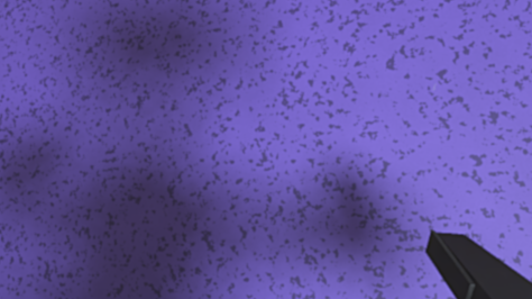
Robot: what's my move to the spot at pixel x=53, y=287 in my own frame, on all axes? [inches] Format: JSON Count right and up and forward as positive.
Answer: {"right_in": -3.0, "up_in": -3.8, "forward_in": 3.3}
